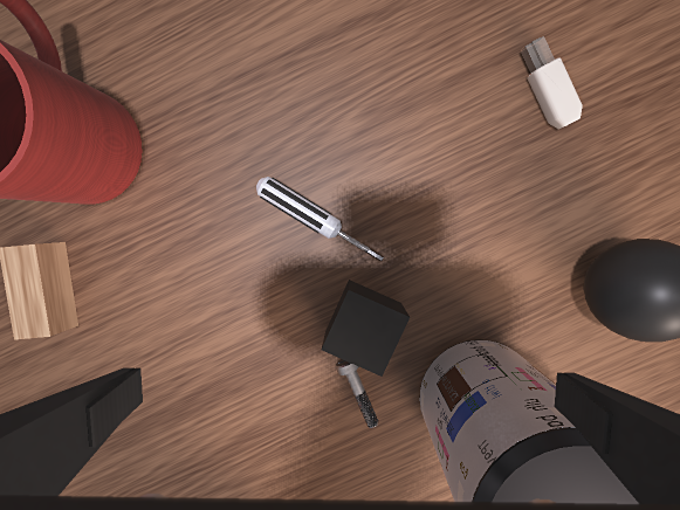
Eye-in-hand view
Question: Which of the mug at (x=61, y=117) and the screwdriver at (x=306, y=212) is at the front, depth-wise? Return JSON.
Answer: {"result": "mug"}

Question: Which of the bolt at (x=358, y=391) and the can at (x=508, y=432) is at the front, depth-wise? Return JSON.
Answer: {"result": "can"}

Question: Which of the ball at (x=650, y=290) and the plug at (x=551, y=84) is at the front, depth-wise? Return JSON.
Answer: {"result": "ball"}

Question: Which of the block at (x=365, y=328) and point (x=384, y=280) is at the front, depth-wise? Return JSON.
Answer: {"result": "block at (x=365, y=328)"}

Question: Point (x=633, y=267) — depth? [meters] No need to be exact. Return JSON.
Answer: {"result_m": 0.19}

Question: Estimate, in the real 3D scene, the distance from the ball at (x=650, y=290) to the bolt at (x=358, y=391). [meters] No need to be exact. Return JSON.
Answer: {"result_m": 0.16}

